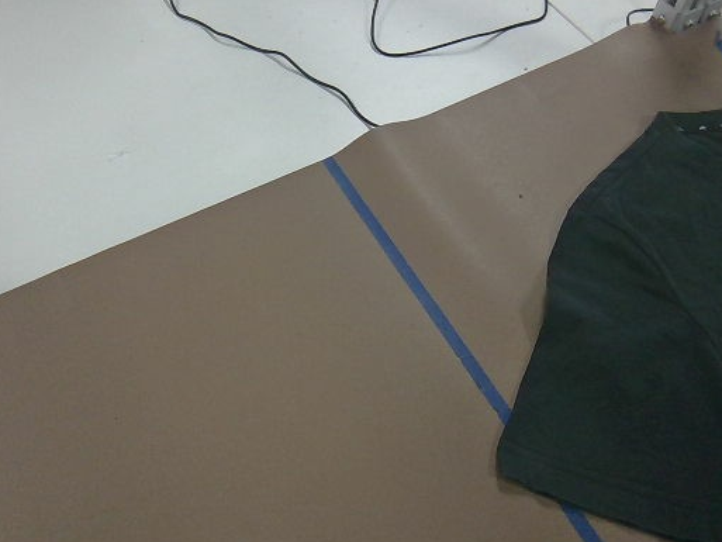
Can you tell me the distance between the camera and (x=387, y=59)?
0.78 meters

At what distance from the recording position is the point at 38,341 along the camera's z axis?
1.552 ft

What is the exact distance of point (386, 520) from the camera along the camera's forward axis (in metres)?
0.41

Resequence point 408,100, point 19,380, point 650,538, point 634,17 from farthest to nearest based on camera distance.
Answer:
point 634,17 > point 408,100 > point 19,380 > point 650,538

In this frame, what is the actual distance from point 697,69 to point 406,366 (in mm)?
415

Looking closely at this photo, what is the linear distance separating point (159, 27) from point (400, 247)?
0.50 metres

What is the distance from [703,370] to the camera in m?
0.44

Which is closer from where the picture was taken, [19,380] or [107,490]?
[107,490]

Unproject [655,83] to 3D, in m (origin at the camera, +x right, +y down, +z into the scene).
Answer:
(0.274, -0.174, 0.603)

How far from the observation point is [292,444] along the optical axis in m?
0.43

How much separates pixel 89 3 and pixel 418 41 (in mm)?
422

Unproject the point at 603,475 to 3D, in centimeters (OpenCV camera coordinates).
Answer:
(15.5, 13.0, 41.5)

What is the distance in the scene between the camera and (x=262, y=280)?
1.630ft

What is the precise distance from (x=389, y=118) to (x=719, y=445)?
0.47 meters

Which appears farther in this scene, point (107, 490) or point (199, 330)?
point (199, 330)

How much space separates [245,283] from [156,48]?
43.6cm

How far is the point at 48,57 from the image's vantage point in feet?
2.57

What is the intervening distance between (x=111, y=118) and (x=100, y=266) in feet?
0.95

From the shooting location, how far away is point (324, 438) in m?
0.43

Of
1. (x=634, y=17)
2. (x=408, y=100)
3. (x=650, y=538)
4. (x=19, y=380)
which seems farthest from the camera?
(x=634, y=17)

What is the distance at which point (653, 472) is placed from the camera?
41.4 centimetres

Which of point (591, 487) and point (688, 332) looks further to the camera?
point (688, 332)

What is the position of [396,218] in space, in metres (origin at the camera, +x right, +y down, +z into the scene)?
(0.028, -0.042, 0.525)
